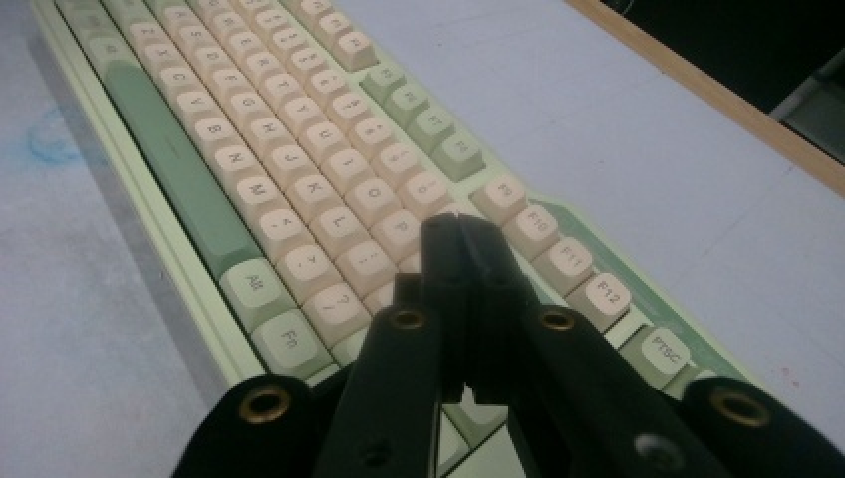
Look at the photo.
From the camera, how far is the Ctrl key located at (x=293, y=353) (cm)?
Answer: about 13cm
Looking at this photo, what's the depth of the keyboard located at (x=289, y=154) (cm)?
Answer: about 18cm
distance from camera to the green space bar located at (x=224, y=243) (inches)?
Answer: about 6in
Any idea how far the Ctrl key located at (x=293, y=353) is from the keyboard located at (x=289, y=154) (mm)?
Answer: about 85mm
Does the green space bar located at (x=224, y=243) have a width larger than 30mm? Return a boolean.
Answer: false
